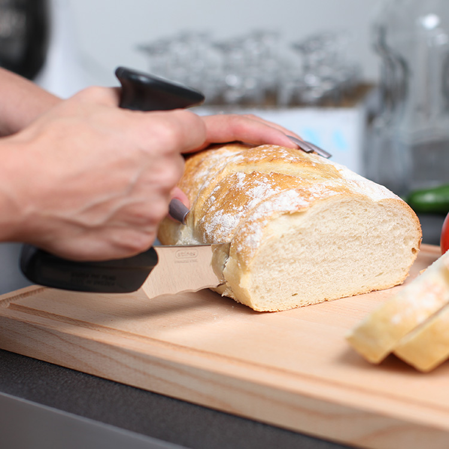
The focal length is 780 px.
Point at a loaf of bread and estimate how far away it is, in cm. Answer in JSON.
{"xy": [293, 225], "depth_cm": 51.2}
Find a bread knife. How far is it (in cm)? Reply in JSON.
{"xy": [149, 259], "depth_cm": 47.7}
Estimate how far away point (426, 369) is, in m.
0.419
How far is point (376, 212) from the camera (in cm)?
54.1
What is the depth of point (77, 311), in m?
0.522
